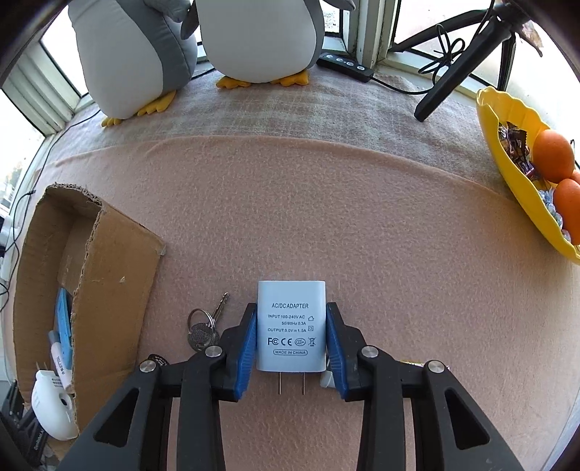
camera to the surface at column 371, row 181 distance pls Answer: 5.8 in
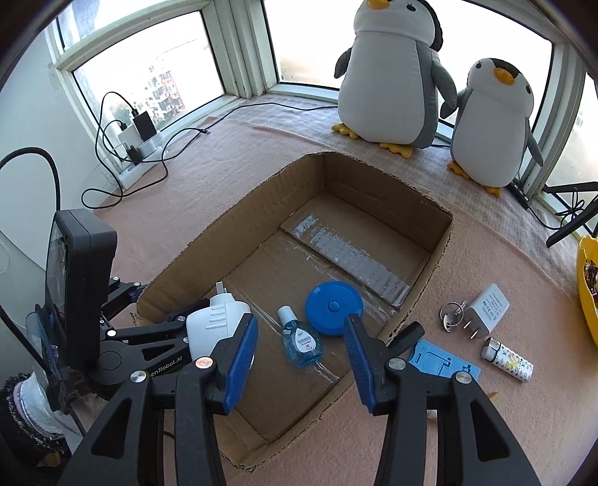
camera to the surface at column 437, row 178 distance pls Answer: 11.3 in
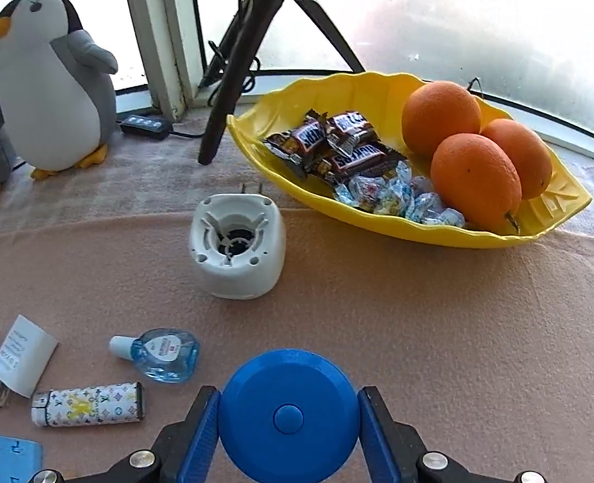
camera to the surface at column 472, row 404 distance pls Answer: 6.5 in
